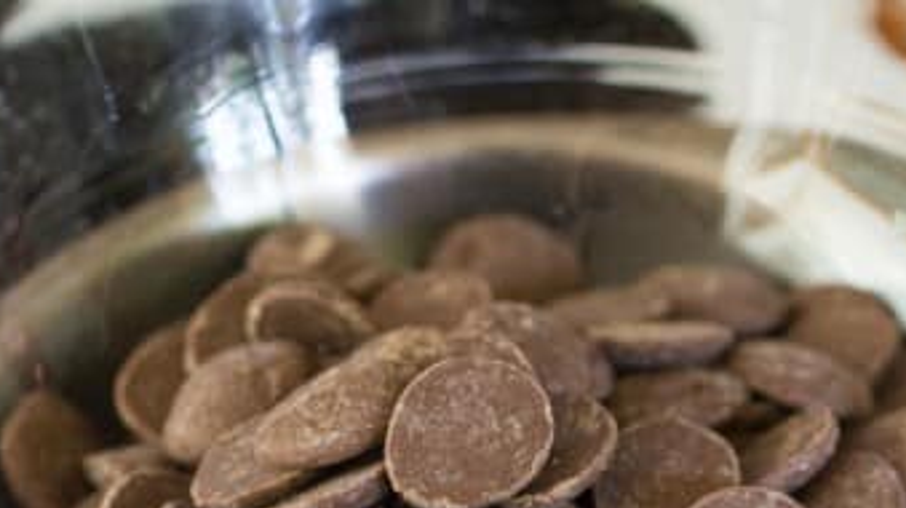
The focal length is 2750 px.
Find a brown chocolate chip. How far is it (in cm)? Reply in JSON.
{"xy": [348, 402], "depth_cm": 36.3}
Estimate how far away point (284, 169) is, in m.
0.453
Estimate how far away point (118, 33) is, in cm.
43.6
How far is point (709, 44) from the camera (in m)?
0.461
